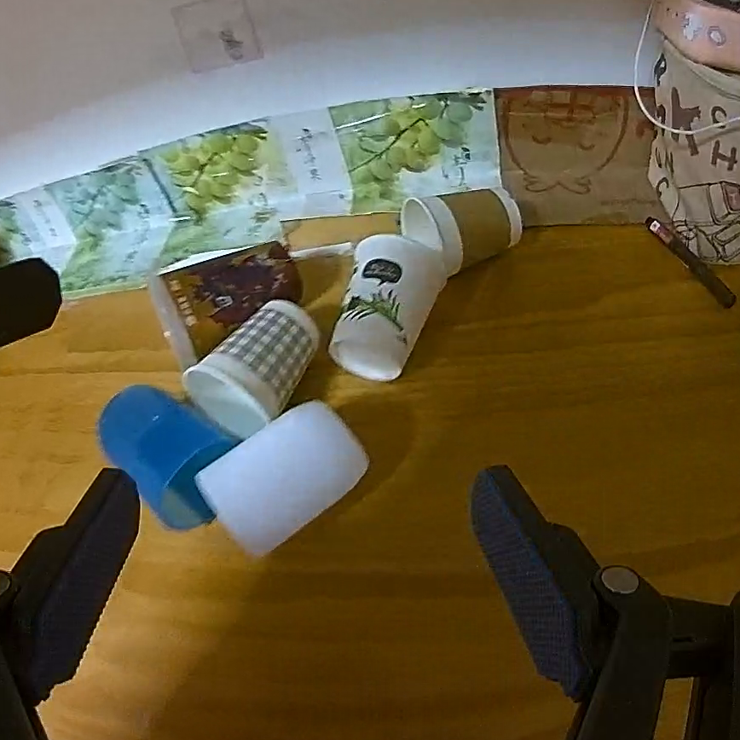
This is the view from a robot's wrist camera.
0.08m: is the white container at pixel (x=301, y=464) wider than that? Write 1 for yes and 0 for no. 0
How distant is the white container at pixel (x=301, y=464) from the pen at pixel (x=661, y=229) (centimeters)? 36.2cm
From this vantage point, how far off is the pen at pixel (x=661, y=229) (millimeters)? 377mm
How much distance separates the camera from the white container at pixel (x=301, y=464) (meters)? 0.294m
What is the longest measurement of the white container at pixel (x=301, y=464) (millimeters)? 91mm
